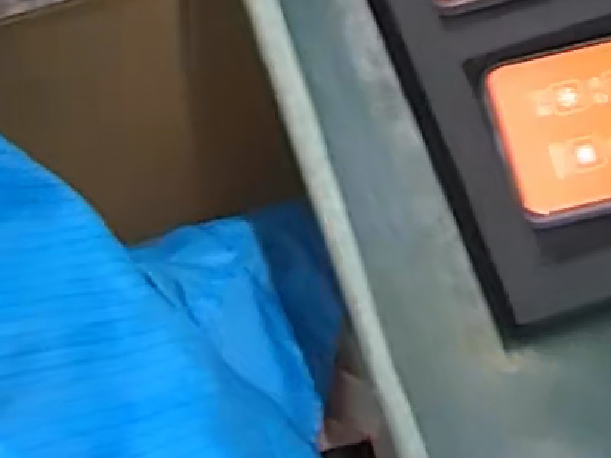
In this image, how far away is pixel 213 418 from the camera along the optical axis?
30.0cm

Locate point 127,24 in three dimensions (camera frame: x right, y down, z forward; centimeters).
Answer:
(-13.6, -15.8, 73.3)

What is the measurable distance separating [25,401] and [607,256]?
0.23 metres

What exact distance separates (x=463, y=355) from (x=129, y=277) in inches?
6.07

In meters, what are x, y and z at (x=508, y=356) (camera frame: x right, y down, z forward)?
(0.086, 0.054, 0.391)

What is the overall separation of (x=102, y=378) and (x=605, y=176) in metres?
0.23

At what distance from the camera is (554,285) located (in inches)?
14.62

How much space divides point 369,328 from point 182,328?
0.372ft

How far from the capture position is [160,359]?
0.30 metres

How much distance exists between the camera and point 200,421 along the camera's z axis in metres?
0.30

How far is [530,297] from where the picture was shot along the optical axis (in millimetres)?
371

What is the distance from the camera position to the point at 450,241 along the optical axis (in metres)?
0.41

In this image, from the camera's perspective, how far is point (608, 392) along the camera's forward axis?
15.03 inches

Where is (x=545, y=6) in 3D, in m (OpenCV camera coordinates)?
(0.110, -0.102, 0.419)

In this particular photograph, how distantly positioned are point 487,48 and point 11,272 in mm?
228

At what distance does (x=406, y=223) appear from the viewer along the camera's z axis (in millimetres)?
421

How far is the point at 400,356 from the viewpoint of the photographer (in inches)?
15.65
